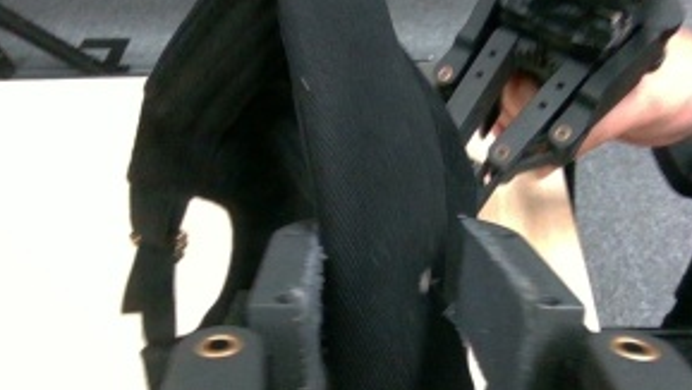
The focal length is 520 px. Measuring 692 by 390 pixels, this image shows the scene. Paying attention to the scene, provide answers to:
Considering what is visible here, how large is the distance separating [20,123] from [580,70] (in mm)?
400

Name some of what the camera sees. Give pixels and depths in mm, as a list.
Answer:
- cap (367, 218): 96 mm

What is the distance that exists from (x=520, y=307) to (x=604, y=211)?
1.133 meters

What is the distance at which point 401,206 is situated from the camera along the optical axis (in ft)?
0.344

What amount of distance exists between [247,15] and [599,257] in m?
1.061

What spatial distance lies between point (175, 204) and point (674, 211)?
3.814ft

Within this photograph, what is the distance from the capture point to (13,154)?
38.8 cm

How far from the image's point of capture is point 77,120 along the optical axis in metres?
0.405

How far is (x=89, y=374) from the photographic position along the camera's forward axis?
28.2 cm

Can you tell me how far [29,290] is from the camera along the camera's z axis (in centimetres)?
31.8

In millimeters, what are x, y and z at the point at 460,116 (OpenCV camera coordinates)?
(49, -33, 223)

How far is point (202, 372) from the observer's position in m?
0.062

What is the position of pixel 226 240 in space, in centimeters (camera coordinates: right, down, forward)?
(-7.8, 3.0, 33.7)

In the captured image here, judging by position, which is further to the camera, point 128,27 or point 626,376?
point 128,27

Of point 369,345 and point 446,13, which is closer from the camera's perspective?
point 369,345

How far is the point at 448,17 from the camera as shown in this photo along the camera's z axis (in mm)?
1455

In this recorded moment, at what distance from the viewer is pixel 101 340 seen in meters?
0.294

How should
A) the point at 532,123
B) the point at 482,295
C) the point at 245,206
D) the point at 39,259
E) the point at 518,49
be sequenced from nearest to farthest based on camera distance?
the point at 482,295
the point at 245,206
the point at 532,123
the point at 518,49
the point at 39,259
